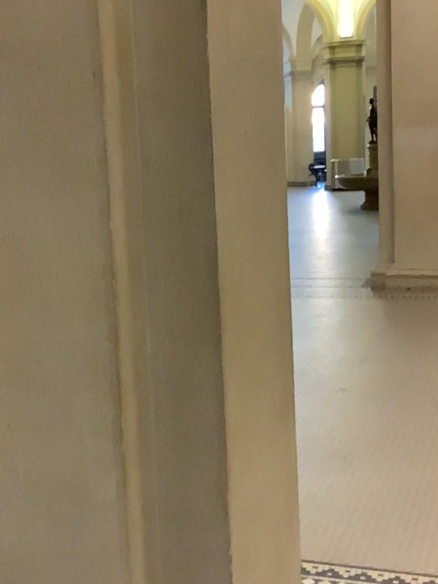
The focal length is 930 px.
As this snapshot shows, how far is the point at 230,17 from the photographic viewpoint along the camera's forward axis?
2237 mm

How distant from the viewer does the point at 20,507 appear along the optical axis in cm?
213

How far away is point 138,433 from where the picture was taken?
212 cm

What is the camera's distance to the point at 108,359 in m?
2.05

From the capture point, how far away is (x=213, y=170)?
207cm

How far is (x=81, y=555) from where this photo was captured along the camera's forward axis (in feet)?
6.90

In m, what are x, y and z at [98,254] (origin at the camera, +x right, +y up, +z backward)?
(-0.26, 0.08, -2.00)

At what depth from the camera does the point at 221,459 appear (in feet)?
7.24

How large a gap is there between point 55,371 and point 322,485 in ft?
8.33

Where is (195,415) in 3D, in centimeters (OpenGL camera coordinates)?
(-5, -28, -214)

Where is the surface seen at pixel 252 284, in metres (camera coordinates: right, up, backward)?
(0.08, 0.02, -2.38)

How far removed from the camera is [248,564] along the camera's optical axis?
94.3 inches

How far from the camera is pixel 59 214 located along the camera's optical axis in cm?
197
